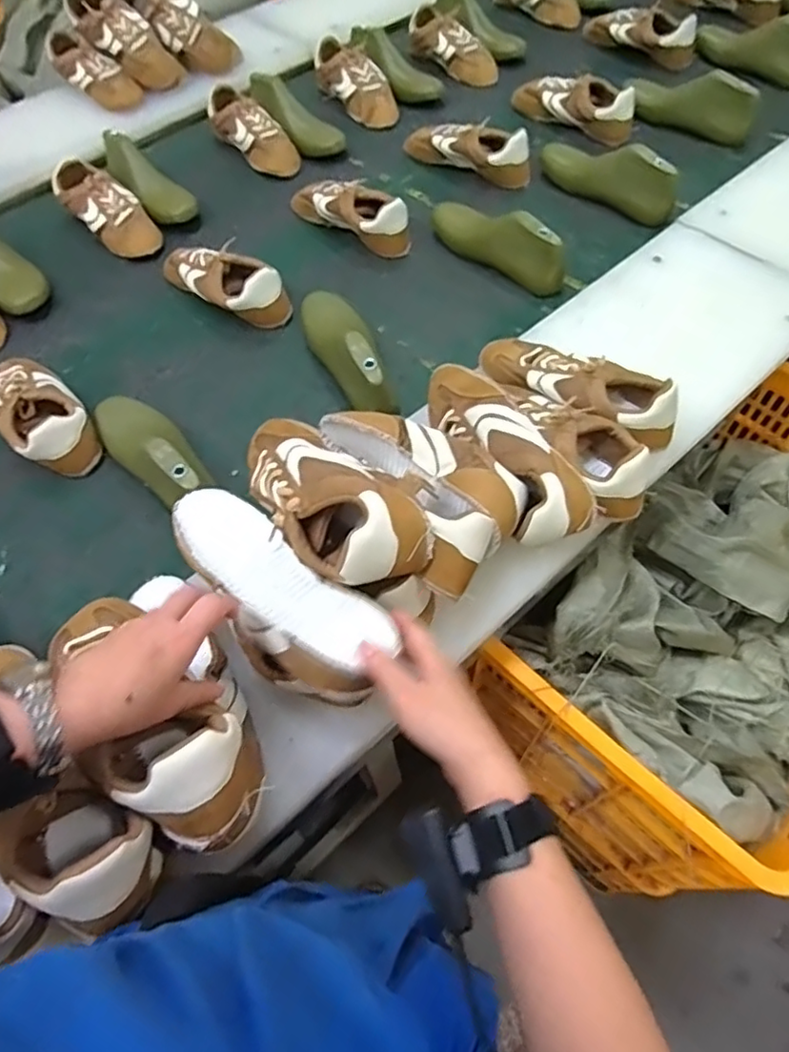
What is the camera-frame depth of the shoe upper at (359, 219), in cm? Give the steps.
Edges: (294, 194), (409, 250)
Physical size parallel to the image plane: about 19.9 cm
Apparent size = sqrt((409 - 294)^2 + (250 - 194)^2) = 128 px
Focal length: about 620 px
Distance from the camera = focal length * physical size / apparent size = 620 * 19.9 / 128 = 96.4 cm
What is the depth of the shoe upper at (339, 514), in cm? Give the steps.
Edges: (248, 450), (425, 568)
Physical size parallel to the image plane: about 18.4 cm
Apparent size = sqrt((425 - 248)^2 + (568 - 450)^2) = 213 px
Distance from the camera = focal length * physical size / apparent size = 620 * 18.4 / 213 = 53.6 cm
